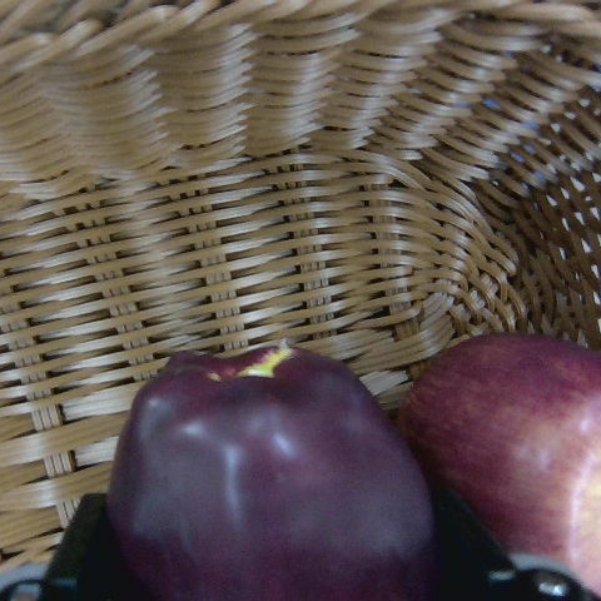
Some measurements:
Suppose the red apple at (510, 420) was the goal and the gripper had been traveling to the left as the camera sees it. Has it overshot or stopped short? overshot
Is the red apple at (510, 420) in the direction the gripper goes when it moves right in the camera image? yes
